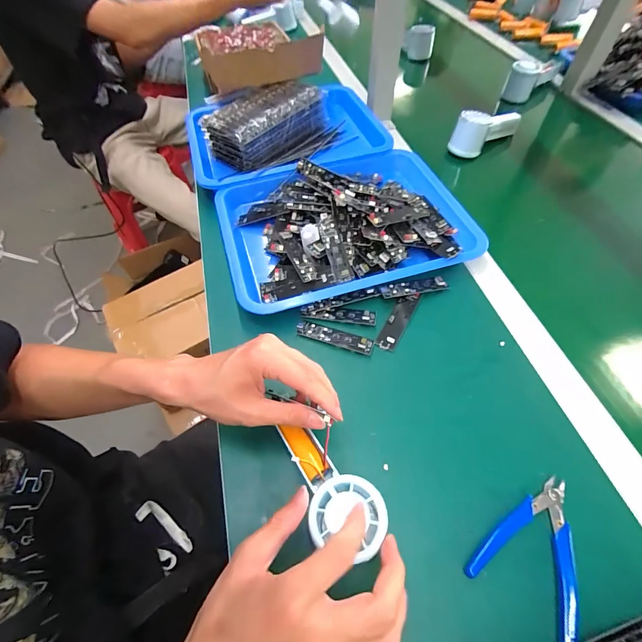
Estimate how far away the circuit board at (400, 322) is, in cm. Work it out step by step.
Edge pixels: (411, 295), (383, 349)
Actual size ≈ 7.4 cm
Size in the image = √((411 − 383)² + (349 − 295)²) = 61 px
Focal length ≈ 340 px
Depth = focal length × actual size ÷ size in the image = 340 × 7.4 ÷ 61 = 41.2 cm
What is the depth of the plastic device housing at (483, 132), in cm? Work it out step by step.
Edge pixels: (447, 150), (521, 116)
Actual size ≈ 14.5 cm
Size in the image = √((521 − 447)² + (150 − 116)²) = 81 px
Depth = focal length × actual size ÷ size in the image = 340 × 14.5 ÷ 81 = 60.9 cm
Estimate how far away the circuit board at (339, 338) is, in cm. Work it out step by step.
Edge pixels: (296, 327), (372, 348)
Actual size ≈ 9.3 cm
Size in the image = √((372 − 296)² + (348 − 327)²) = 79 px
Depth = focal length × actual size ÷ size in the image = 340 × 9.3 ÷ 79 = 40.0 cm
